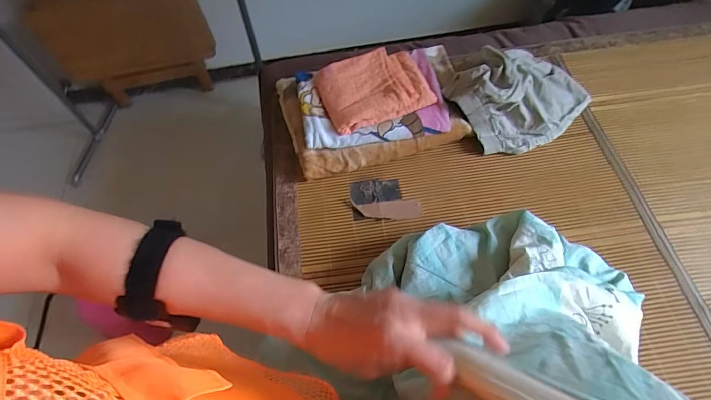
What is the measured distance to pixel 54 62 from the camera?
1.460m

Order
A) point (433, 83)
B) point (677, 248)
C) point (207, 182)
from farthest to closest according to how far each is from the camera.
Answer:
point (207, 182)
point (433, 83)
point (677, 248)

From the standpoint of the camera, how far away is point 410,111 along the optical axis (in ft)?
2.923

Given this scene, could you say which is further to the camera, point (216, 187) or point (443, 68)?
point (216, 187)

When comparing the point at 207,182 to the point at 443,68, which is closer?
the point at 443,68

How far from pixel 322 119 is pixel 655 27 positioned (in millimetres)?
949

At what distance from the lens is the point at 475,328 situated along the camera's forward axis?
302 millimetres

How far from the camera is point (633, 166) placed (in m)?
0.859

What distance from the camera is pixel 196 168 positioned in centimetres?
204.1

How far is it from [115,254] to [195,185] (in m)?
1.907

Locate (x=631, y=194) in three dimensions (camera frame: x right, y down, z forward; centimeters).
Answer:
(56.3, -1.1, 82.1)

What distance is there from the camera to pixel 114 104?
5.761ft

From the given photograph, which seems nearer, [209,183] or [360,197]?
[360,197]

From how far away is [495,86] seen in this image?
86.4cm

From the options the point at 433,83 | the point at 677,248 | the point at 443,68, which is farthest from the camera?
the point at 443,68

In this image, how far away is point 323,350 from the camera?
1.027 feet

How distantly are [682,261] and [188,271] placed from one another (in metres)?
0.860

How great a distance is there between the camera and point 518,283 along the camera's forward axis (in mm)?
514

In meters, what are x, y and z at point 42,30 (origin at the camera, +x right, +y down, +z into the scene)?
(-1.054, -0.573, 1.358)

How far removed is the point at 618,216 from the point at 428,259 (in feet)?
1.370

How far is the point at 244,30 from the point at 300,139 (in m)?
0.861

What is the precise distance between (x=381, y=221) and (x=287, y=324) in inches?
21.37

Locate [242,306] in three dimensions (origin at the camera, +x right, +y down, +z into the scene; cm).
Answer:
(-8.9, 8.4, 31.8)
